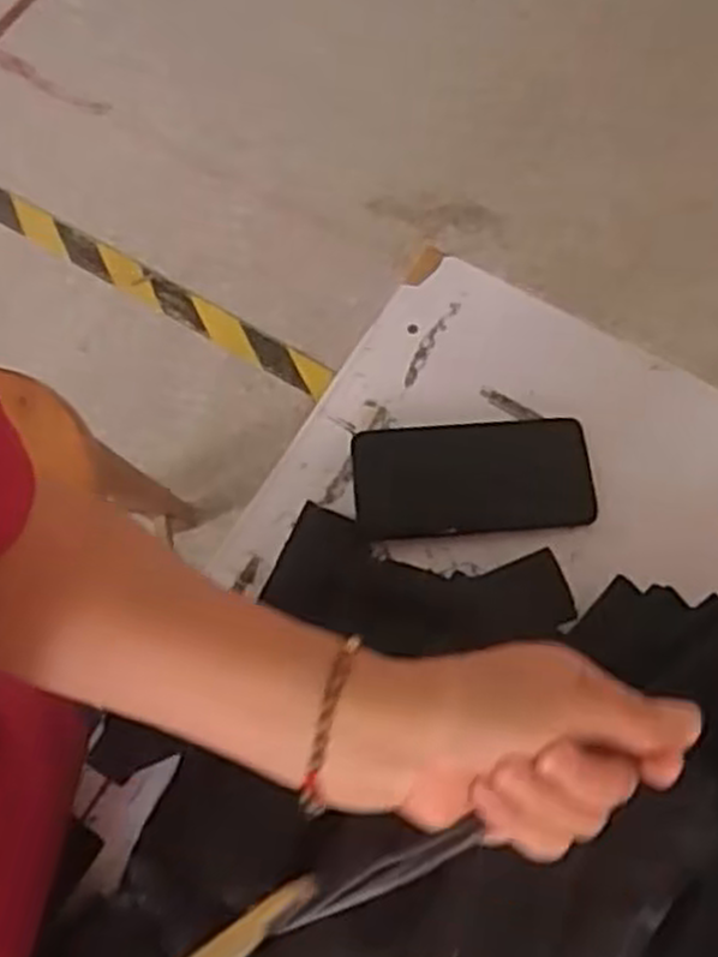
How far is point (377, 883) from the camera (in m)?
0.37
